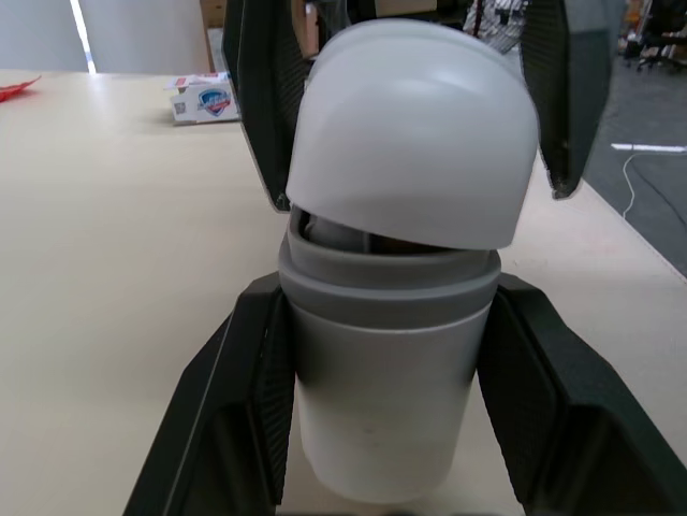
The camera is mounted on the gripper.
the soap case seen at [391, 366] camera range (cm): 7.2
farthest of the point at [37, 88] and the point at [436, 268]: point at [37, 88]
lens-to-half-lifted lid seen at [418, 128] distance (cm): 6.2
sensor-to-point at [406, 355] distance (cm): 7.1
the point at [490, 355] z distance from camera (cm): 8.2
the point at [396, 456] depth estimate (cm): 8.5
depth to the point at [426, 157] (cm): 6.2
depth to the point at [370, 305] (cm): 6.7
